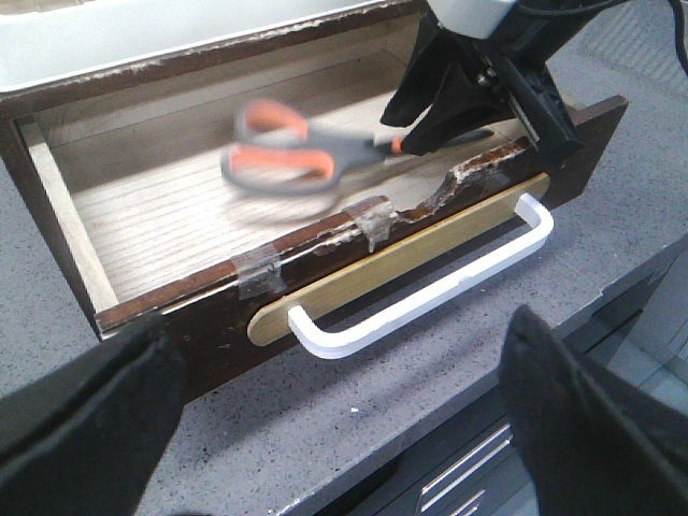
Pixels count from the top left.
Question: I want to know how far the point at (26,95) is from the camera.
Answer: It's 273 millimeters away.

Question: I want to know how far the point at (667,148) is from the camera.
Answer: It's 591 millimeters away.

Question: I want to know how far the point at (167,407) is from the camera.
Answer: It's 100 millimeters away.

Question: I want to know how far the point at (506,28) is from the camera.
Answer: It's 263 millimeters away.

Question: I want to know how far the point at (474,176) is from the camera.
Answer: It's 274 millimeters away.

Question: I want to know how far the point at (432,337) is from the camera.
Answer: It's 414 millimeters away.

